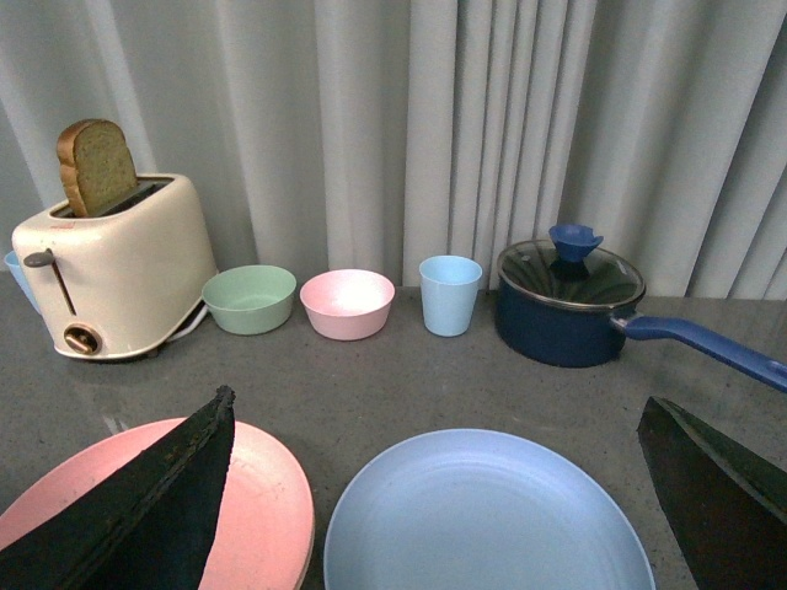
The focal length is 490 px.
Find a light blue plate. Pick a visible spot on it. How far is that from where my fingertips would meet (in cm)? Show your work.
Where the fingertips would meet: at (432, 411), depth ~ 10.0 cm
Light blue plate: at (455, 509), depth ~ 39.3 cm
Ahead = object depth - fingertip depth = 39.3 - 10.0 = 29.3 cm
Right of the fingertips ~ 4.2 cm
Down from the fingertips ~ 14.6 cm
Straight-line distance = sqrt(ahead**2 + right**2 + down**2) = sqrt(29.3**2 + 4.2**2 + 14.6**2) = 33.0 cm
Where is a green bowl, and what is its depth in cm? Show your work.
Location: (241, 291)
Edges: (204, 300), (292, 300)
Size in pixels = 292 - 204 = 88 px
Actual size ~ 11.1 cm
Depth = focal length * actual size / size in pixels = 490 * 11.1 / 88 = 61.8 cm
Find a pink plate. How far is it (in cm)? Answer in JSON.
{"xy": [263, 541], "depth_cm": 36.4}
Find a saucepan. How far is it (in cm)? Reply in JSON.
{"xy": [569, 298], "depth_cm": 52.7}
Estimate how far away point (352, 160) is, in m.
0.616
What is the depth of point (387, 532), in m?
0.372
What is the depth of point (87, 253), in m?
0.482
